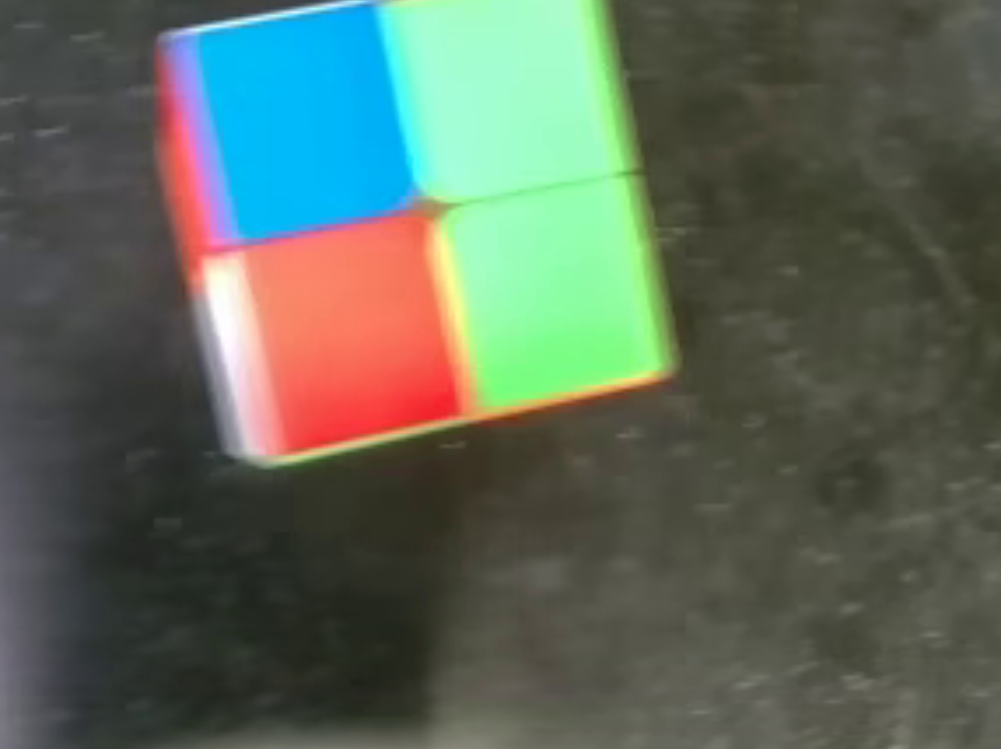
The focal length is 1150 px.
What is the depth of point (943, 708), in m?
0.197
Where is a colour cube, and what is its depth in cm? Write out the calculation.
Position in the image: (400, 145)
Endpoints: (368, 1), (451, 420)
Span in the image = √((451 − 368)² + (420 − 1)²) = 427 px
Real span ≈ 4.8 cm
Distance from the camera = focal length × real span / span in the image = 1150 × 4.8 / 427 = 12.9 cm
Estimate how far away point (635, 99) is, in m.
0.186
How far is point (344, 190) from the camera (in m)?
0.129
